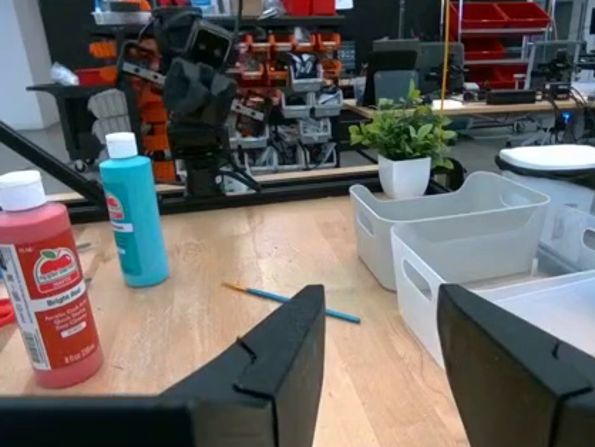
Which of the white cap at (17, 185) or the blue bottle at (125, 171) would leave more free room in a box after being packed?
The white cap
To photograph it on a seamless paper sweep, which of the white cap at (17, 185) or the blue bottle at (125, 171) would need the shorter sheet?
The white cap
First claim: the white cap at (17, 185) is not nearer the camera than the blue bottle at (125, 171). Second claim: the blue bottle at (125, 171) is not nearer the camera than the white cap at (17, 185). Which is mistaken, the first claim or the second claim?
The first claim
